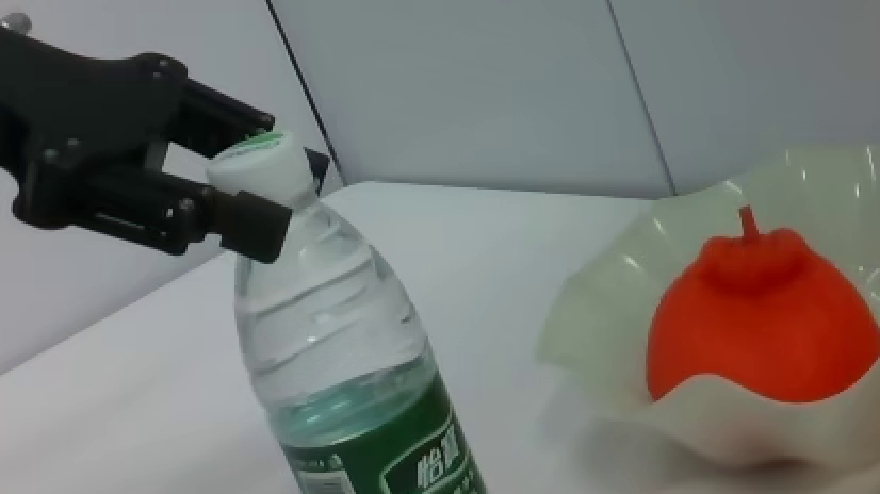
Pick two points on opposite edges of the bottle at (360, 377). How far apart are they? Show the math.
Physical span ~ 5.9 cm
Endpoints: (266, 417), (432, 348)
Span in pixels = sqrt((432 - 266)**2 + (417 - 348)**2) = 180 px
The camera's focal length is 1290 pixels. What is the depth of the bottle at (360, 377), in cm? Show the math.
Depth = focal length * physical span / span in pixels = 1290 * 5.9 / 180 = 42.3 cm
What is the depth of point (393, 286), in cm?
44.4
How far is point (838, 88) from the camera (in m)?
0.659
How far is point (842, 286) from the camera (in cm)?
48.7
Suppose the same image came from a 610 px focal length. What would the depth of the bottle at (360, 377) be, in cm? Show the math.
Depth = focal length * physical span / span in pixels = 610 * 5.9 / 180 = 20.0 cm
